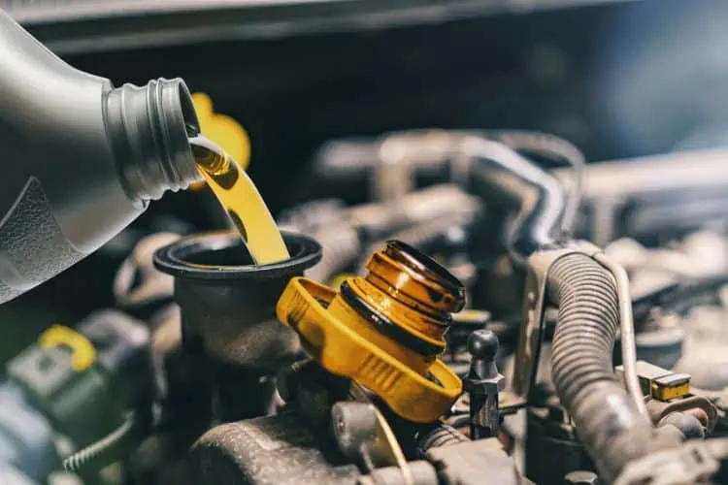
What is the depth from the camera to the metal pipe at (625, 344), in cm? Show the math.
Edges: (608, 256), (647, 417)
Actual span across the view ≈ 5.7 cm
Span in the image = √((647 − 608)² + (417 − 256)²) = 166 px
Focal length ≈ 1230 px
Distance from the camera = focal length × actual span / span in the image = 1230 × 5.7 / 166 = 42.2 cm
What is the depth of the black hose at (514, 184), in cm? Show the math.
Edges: (467, 135), (529, 256)
Actual span across the view ≈ 6.7 cm
Span in the image = √((529 − 467)² + (256 − 135)²) = 136 px
Distance from the camera = focal length × actual span / span in the image = 1230 × 6.7 / 136 = 60.6 cm
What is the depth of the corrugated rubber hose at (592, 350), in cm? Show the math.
Edges: (559, 258), (621, 471)
Actual span across the view ≈ 7.0 cm
Span in the image = √((621 − 559)² + (471 − 258)²) = 222 px
Distance from the camera = focal length × actual span / span in the image = 1230 × 7.0 / 222 = 38.8 cm
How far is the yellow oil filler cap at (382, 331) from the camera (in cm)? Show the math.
Edges: (288, 282), (462, 392)
Actual span across the view ≈ 6.7 cm
Span in the image = √((462 − 288)² + (392 − 282)²) = 206 px
Distance from the camera = focal length × actual span / span in the image = 1230 × 6.7 / 206 = 40.0 cm
